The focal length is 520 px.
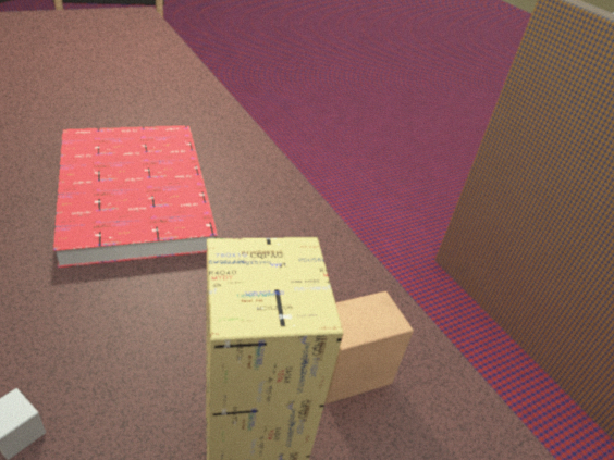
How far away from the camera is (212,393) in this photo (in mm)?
278

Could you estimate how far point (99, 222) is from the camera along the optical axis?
0.56 m

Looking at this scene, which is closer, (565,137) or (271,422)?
(271,422)

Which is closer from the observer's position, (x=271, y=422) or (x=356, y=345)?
(x=271, y=422)

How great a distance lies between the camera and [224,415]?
295 mm

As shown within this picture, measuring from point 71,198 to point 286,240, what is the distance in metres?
0.37

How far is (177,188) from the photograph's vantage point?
0.62 m

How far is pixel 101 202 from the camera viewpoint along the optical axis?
0.58m

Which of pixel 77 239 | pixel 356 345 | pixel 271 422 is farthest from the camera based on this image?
pixel 77 239

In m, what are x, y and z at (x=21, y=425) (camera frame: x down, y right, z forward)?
(0.141, -0.206, 0.372)

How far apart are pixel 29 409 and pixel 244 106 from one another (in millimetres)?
2589

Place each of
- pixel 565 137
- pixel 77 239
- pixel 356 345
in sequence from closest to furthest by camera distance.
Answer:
pixel 356 345 < pixel 77 239 < pixel 565 137

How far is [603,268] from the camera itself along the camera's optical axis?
1.43m

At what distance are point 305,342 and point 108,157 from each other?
1.584 ft

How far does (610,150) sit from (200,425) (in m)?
1.32

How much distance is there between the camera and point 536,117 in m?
1.51

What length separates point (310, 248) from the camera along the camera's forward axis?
0.31 m

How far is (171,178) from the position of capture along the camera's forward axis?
2.074 ft

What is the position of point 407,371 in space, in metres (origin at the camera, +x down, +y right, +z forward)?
(0.133, 0.095, 0.488)

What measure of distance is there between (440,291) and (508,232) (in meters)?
0.36

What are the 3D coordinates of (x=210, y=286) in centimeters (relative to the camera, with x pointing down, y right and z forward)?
(3.0, -5.1, 27.5)

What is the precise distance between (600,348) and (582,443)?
11.14 inches
